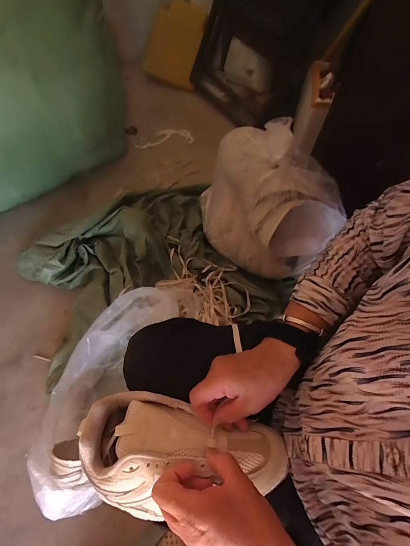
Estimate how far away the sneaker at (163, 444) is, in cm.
30.4
